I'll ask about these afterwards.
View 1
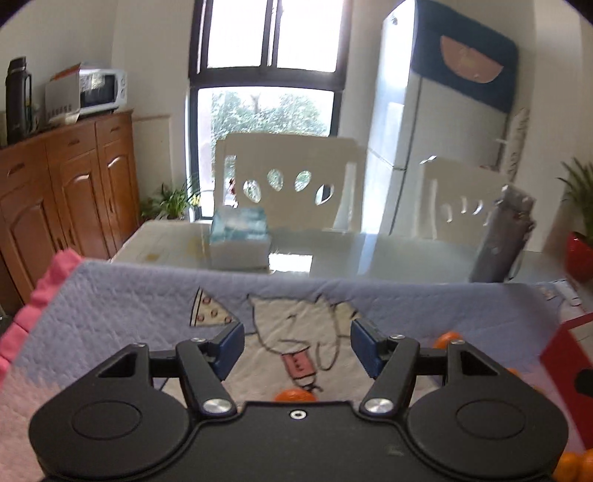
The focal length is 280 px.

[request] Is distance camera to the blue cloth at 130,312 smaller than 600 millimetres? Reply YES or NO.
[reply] YES
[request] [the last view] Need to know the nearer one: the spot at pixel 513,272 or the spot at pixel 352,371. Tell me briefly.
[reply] The spot at pixel 352,371, it seems.
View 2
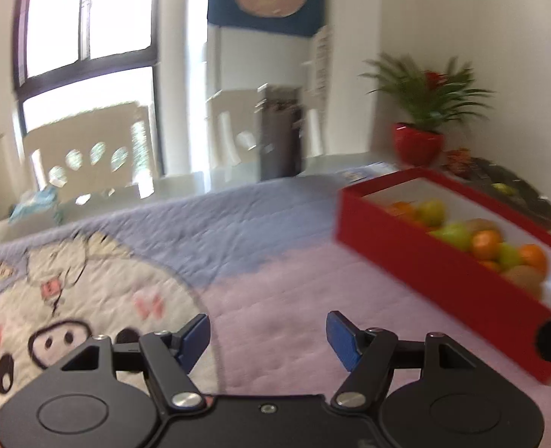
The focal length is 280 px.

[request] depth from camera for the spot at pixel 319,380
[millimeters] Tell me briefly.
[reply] 171 millimetres from the camera.
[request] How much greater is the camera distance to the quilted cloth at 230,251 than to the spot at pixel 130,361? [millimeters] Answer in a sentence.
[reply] My estimate is 225 millimetres.
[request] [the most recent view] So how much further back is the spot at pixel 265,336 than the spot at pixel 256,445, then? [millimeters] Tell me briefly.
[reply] Around 164 millimetres deeper.
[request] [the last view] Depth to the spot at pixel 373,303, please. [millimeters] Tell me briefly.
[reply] Close to 239 millimetres.
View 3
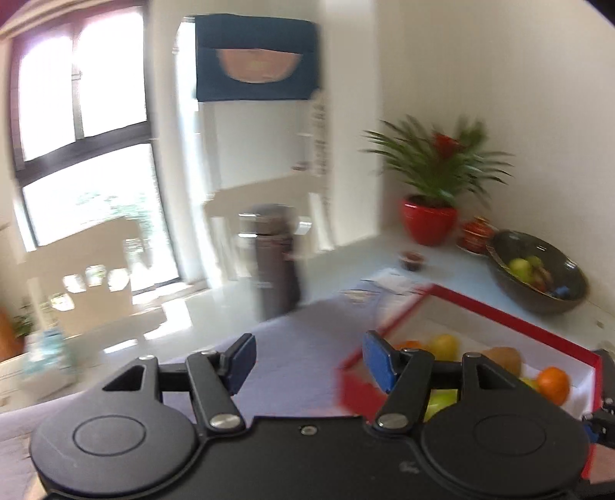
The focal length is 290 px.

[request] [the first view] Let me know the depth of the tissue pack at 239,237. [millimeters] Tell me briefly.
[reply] 405 millimetres or so.
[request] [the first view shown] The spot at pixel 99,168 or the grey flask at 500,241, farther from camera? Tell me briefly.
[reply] Probably the spot at pixel 99,168.
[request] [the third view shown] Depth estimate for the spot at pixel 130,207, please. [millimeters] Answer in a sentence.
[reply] That's 1574 millimetres.
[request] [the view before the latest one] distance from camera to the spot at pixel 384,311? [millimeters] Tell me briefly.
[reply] Roughly 230 millimetres from the viewpoint.
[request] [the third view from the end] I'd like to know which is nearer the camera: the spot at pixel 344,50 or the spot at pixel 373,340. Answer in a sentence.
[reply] I'd say the spot at pixel 373,340.
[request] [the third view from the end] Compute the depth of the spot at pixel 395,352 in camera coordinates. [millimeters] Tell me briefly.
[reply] Looks like 86 millimetres.
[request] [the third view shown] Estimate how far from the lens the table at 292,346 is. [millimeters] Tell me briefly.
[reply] Maybe 389 millimetres.
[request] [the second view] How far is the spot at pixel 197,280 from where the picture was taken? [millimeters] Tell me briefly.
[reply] 259 millimetres.
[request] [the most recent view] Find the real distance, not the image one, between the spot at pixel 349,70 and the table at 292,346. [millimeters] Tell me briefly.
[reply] Approximately 761 millimetres.
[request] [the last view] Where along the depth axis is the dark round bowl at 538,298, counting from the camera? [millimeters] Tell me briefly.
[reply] About 384 millimetres.
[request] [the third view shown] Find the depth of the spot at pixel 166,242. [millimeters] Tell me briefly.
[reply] 1802 millimetres, roughly.
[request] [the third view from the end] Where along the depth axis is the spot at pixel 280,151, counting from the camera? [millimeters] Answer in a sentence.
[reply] That's 615 millimetres.
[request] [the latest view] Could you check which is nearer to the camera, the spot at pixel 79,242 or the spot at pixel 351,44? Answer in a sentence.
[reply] The spot at pixel 79,242 is the nearer one.
